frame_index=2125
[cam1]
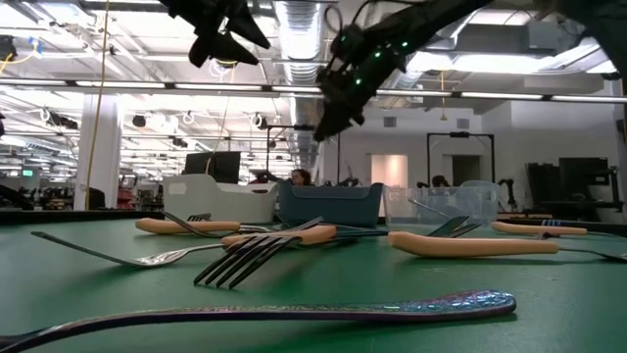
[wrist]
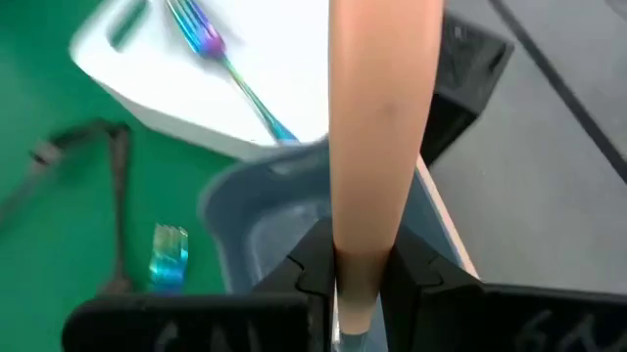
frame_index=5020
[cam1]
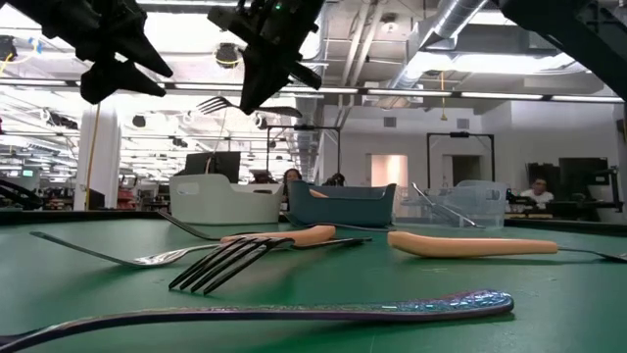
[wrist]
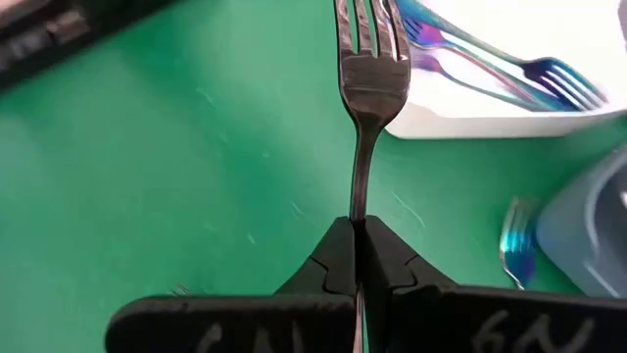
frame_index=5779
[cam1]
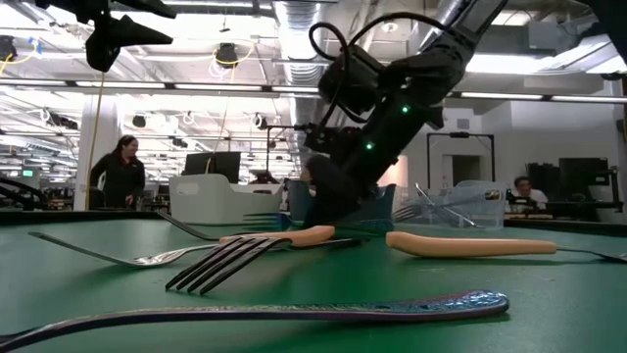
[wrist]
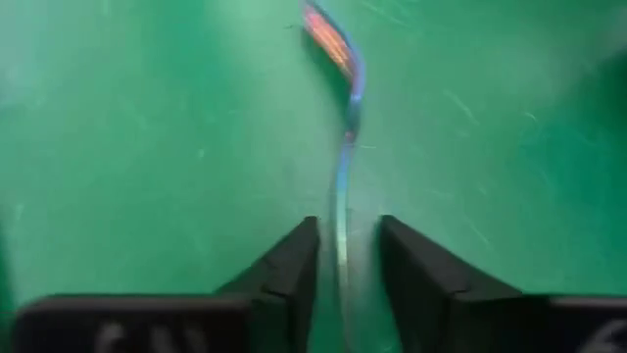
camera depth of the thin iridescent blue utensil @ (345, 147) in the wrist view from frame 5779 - 10 centimetres.
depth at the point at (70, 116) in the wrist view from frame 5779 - 10 centimetres.
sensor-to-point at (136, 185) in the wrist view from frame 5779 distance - 10 centimetres.
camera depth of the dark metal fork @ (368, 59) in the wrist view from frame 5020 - 10 centimetres.
